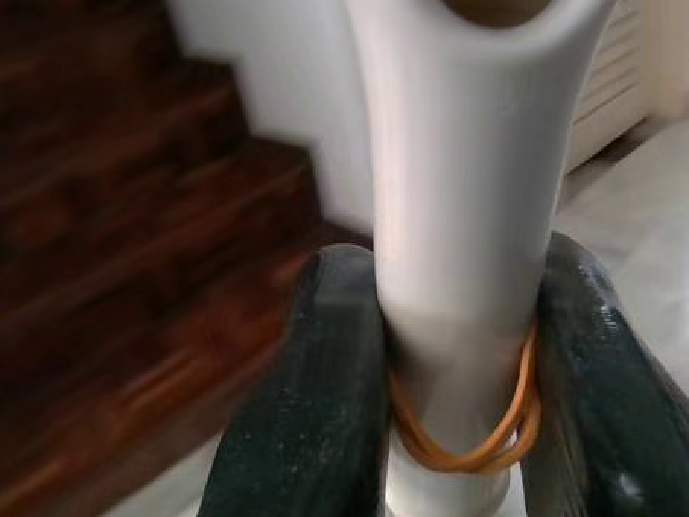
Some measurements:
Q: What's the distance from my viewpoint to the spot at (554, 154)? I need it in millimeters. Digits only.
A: 65
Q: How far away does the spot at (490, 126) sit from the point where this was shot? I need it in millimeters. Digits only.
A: 59
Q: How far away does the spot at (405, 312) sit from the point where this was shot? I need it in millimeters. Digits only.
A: 75
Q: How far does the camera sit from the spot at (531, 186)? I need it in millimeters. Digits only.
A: 64
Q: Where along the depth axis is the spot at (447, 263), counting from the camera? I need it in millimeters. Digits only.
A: 68
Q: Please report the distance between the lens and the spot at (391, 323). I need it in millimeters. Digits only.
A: 77
